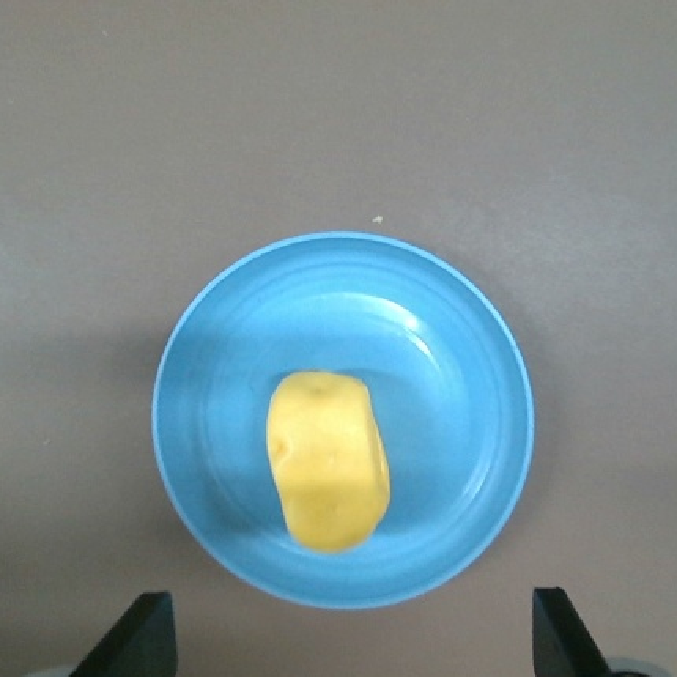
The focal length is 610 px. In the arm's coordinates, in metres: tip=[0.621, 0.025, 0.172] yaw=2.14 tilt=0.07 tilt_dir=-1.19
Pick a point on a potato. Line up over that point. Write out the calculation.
Potato: at (328, 462)
Spot straight below the gripper: (389, 469)
Gap right in the picture ≈ -0.028 m
Gap up in the picture ≈ 0.008 m
Picture right, in the arm's axes = (cos(yaw), sin(yaw)) = (cos(2.14), sin(2.14)) = (-0.539, 0.842)
Picture up, in the arm's axes = (-sin(yaw), cos(yaw)) = (-0.842, -0.539)
Move = gap right * picture right + gap up * picture up = -0.028 * (-0.539, 0.842) + 0.008 * (-0.842, -0.539) = (0.008, -0.028) m
Goal = tip + move = (0.621, 0.025) + (0.008, -0.028) = (0.629, -0.003) m
Length of the move = sqrt(0.008^2 + (-0.028)^2) = 0.029 m
Lined up before the move (within 0.02 m)? 0.029 >= 0.02, so no
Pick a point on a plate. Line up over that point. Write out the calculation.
Plate: at (487, 362)
Spot straight below the gripper: (389, 469)
Gap right in the picture ≈ 0.050 m
Gap up in the picture ≈ 0.051 m
Picture right, in the arm's axes = (cos(yaw), sin(yaw)) = (cos(2.14), sin(2.14)) = (-0.539, 0.842)
Picture up, in the arm's axes = (-sin(yaw), cos(yaw)) = (-0.842, -0.539)
Move = gap right * picture right + gap up * picture up = 0.050 * (-0.539, 0.842) + 0.051 * (-0.842, -0.539) = (-0.070, 0.015) m
Goal = tip + move = (0.621, 0.025) + (-0.070, 0.015) = (0.551, 0.040) m
Length of the move = sqrt((-0.070)^2 + 0.015^2) = 0.072 m
Lined up before the move (within 0.02 m)? 0.072 >= 0.02, so no
